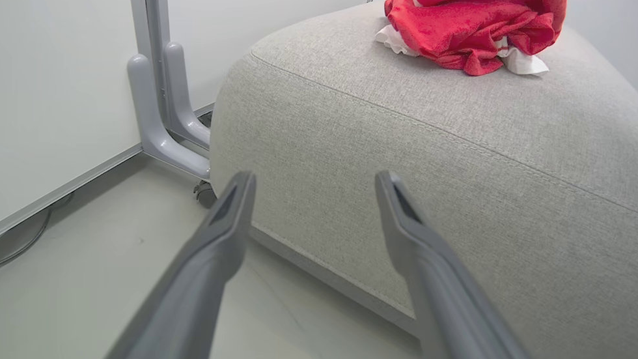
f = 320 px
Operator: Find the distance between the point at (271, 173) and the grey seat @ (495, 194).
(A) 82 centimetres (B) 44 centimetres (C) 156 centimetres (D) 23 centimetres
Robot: D
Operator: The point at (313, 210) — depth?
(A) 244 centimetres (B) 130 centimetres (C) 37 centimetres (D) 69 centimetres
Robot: C
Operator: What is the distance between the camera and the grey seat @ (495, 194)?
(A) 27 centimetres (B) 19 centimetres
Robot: A
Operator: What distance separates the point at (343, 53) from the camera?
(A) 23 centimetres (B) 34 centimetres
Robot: B
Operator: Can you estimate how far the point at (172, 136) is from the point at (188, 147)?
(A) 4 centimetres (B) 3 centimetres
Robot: A
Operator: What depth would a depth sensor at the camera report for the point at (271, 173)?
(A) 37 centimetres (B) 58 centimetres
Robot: A
